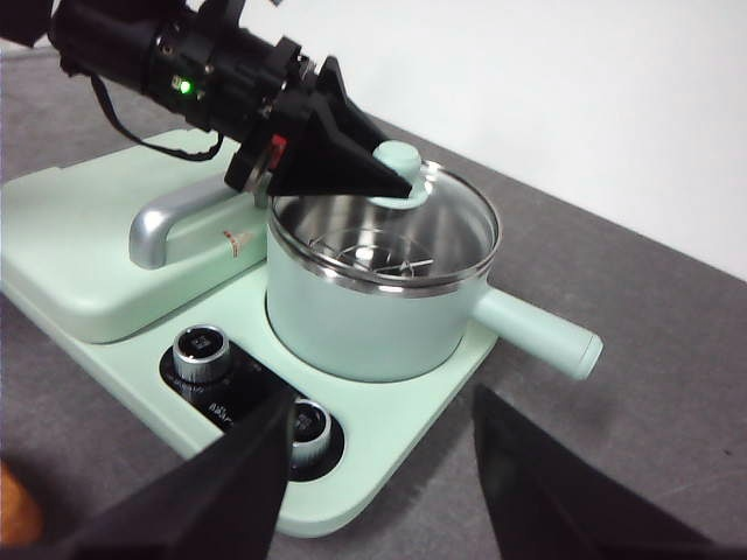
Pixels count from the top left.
Prompt: Quick sanity check: is the steamer near (363, 316) closer than 32 centimetres to the end effector tips? Answer yes or no.
Response: yes

